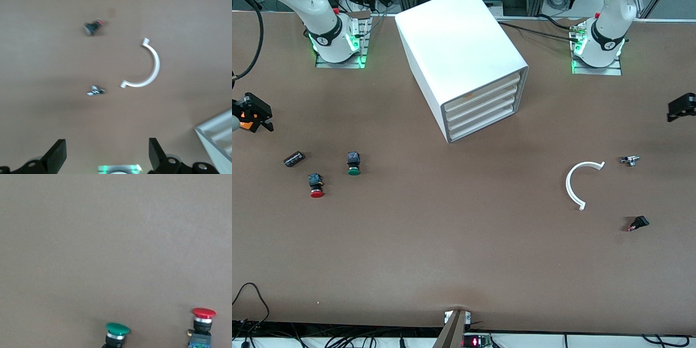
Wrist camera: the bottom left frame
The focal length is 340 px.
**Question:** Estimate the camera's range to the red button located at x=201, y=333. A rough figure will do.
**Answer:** 20 inches

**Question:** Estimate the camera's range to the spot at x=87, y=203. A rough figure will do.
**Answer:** 23 inches

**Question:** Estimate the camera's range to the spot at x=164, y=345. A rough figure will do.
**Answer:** 22 inches

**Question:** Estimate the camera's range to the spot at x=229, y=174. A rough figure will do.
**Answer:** 21 inches

